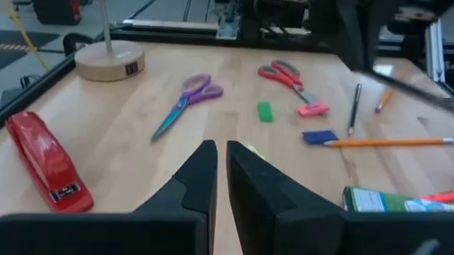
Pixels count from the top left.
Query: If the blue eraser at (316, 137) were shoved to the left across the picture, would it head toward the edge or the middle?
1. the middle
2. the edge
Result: 1
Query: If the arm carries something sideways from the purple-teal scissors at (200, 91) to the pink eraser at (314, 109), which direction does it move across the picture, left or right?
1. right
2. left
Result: 1
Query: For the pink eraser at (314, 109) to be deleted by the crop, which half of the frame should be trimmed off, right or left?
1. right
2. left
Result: 1
